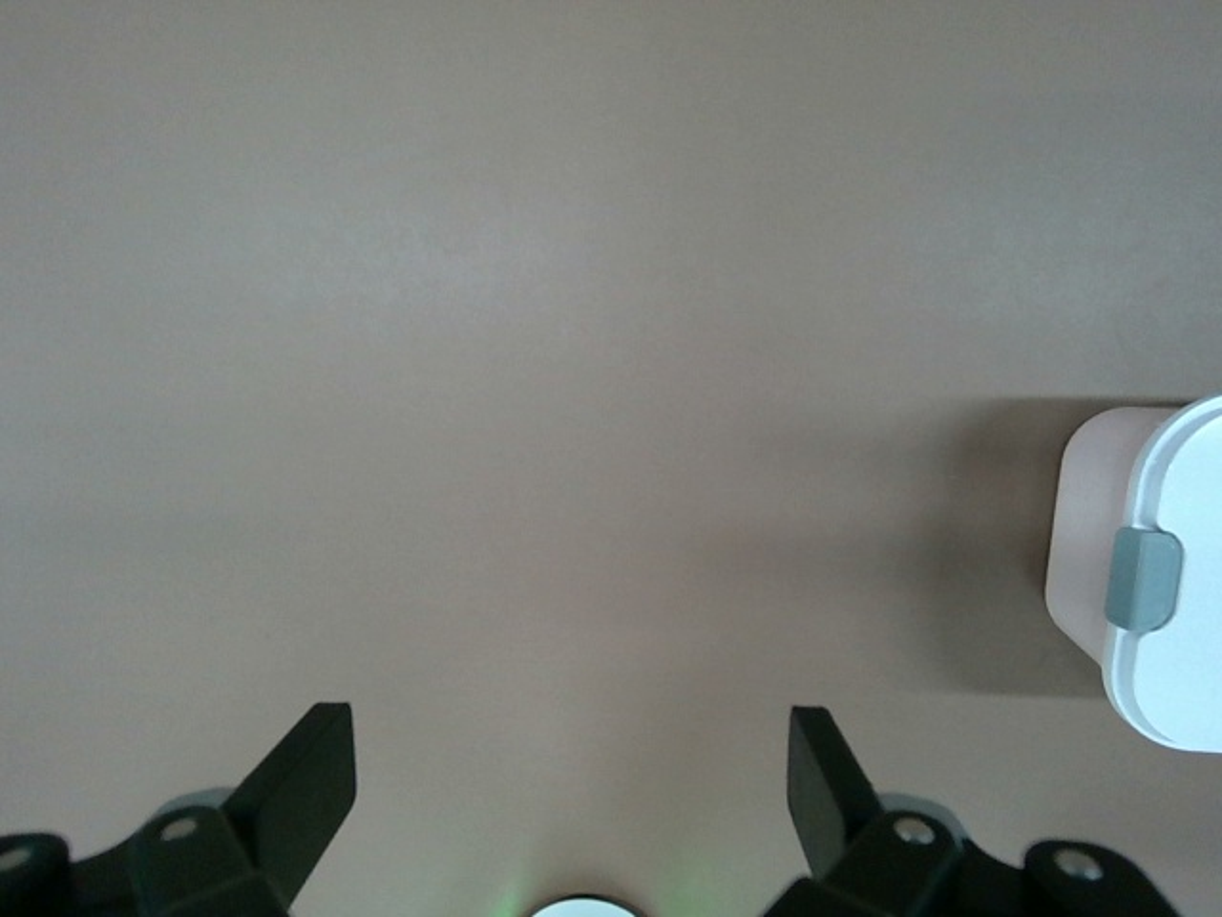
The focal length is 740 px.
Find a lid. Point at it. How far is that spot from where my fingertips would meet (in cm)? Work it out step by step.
Where the fingertips would meet: pixel (570, 746), depth ≈ 16.4 cm
Lid: pixel (1165, 587), depth ≈ 45.6 cm
Ahead = object depth - fingertip depth = 45.6 - 16.4 = 29.2 cm
Right of the fingertips ≈ 35.1 cm
Down from the fingertips ≈ 1.3 cm
Straight-line distance = √(ahead² + right² + down²) = √(29.2² + 35.1² + 1.3²) = 45.7 cm
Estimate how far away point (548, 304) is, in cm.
60.2
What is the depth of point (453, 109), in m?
0.579
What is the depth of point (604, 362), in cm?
60.8
